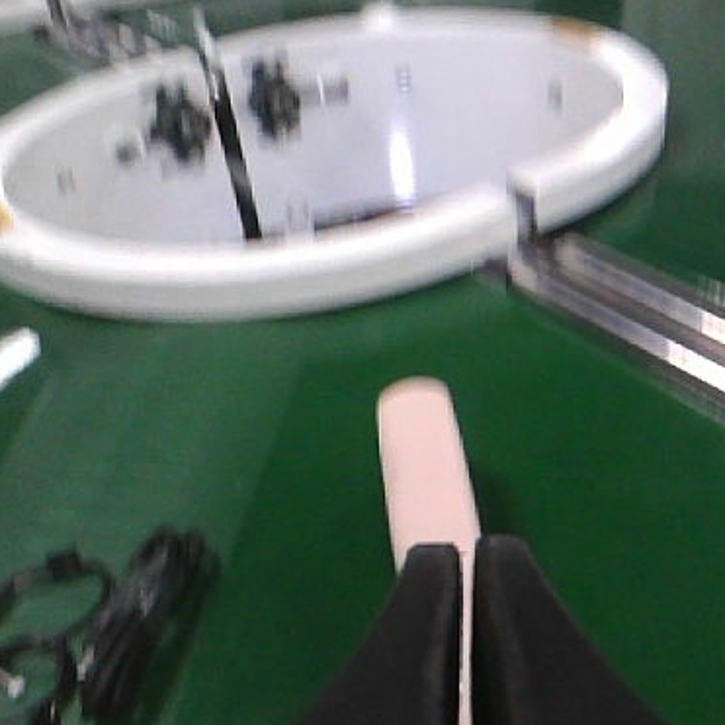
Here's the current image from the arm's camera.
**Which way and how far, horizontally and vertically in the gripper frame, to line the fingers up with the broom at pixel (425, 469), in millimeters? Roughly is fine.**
14mm left; 128mm down.

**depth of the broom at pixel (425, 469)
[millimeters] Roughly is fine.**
434mm.

